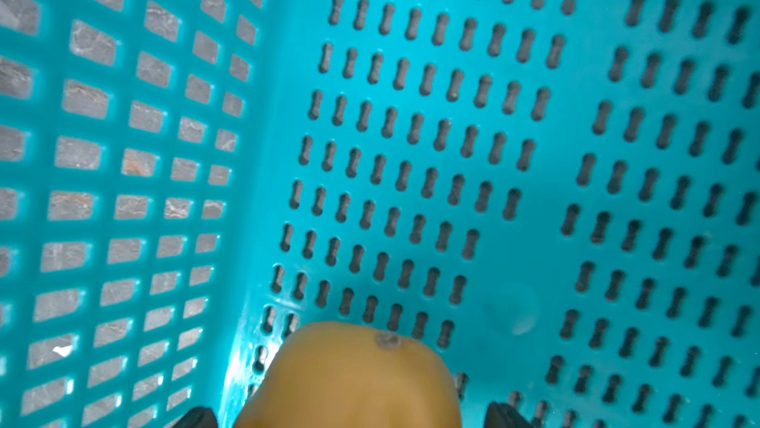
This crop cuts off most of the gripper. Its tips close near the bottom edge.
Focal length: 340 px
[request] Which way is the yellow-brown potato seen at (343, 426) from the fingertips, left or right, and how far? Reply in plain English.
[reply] 0.1 in to the left, more or less.
